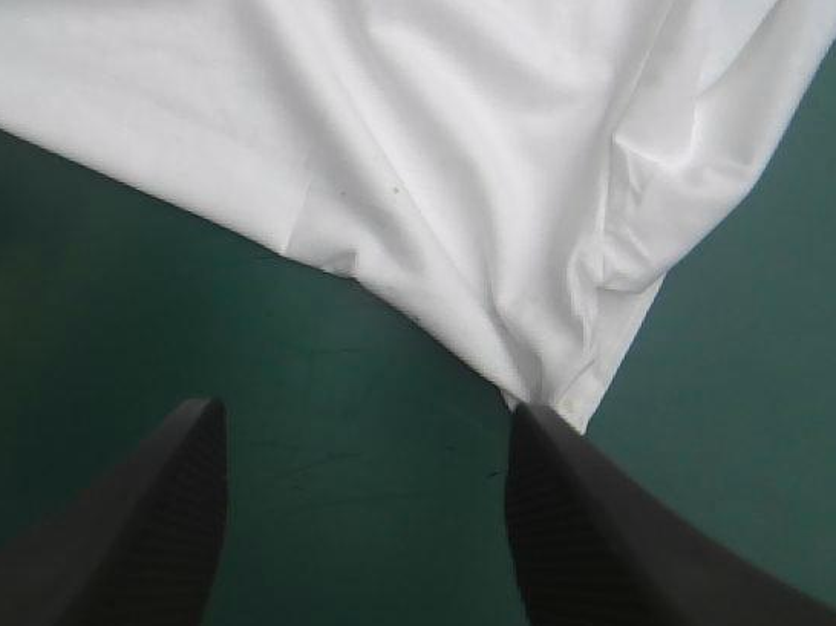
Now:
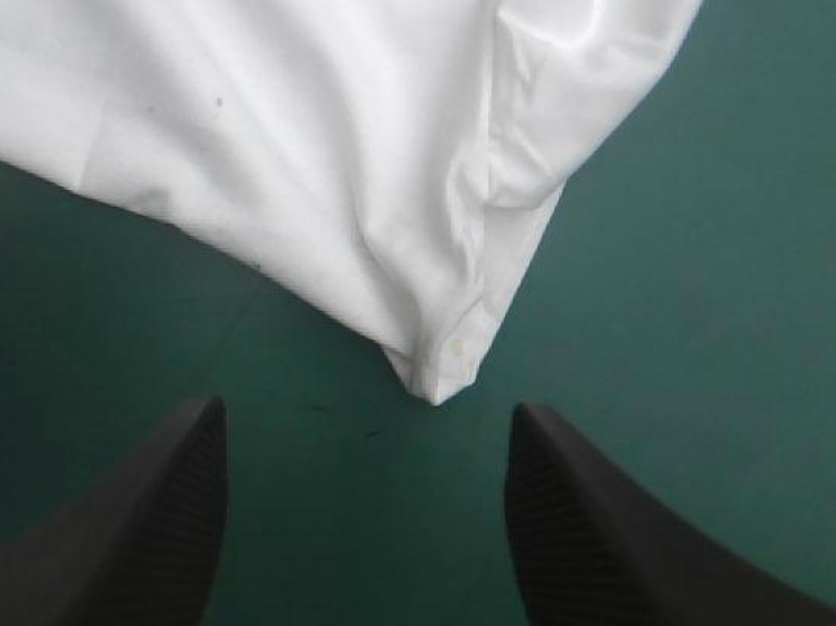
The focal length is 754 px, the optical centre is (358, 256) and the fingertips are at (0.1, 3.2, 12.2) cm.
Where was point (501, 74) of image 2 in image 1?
[616, 185]
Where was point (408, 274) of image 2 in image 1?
[532, 339]
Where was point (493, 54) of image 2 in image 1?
[609, 169]
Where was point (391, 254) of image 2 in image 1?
[519, 322]
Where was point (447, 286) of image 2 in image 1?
[566, 350]
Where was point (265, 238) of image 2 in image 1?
[424, 297]
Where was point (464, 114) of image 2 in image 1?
[584, 214]
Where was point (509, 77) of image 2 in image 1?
[622, 187]
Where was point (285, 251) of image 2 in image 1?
[439, 309]
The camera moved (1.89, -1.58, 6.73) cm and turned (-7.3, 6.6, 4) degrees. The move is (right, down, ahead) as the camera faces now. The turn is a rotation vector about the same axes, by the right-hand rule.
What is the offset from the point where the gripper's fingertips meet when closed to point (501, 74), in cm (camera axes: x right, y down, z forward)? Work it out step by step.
In image 1: (616, 185)
Lens distortion: small, but the parallax is too slight for a reliable depth
Depth ~ 22.6 cm
Right of the camera = (x - centre x) * depth / focal length = (501 - 358) * 22.6 / 754 = 4.3 cm
Down from the camera = (y - centre y) * depth / focal length = (74 - 256) * 22.6 / 754 = -5.5 cm
From the fingertips = (right, down, depth) - fingertips = (4.3, -5.5, 22.6) - (0.1, 3.2, 12.2) = (4.2, -8.7, 10.4) cm
Between the fingers? no
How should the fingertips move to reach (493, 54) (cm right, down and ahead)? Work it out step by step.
In image 1: (609, 169)
Lens distortion: small, but the parallax is too slight for a reliable depth
Depth ~ 23.1 cm
Right of the camera = (x - centre x) * depth / focal length = (493 - 358) * 23.1 / 754 = 4.1 cm
Down from the camera = (y - centre y) * depth / focal length = (54 - 256) * 23.1 / 754 = -6.2 cm
From the fingertips = (right, down, depth) - fingertips = (4.1, -6.2, 23.1) - (0.1, 3.2, 12.2) = (4.0, -9.4, 10.9) cm
Between the fingers? no
